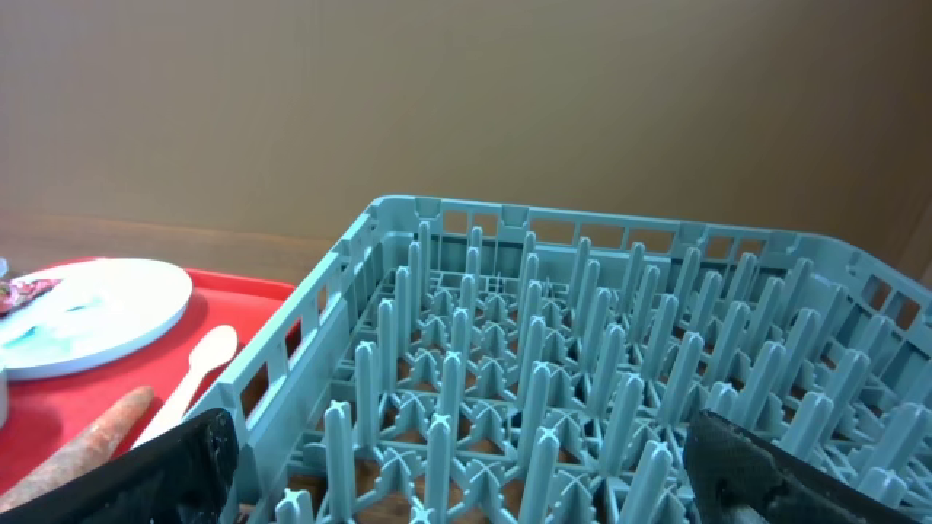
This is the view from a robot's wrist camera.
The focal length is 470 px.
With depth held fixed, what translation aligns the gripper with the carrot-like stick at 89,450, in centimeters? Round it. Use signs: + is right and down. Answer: -22, +15
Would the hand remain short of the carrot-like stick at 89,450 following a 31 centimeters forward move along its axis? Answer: No
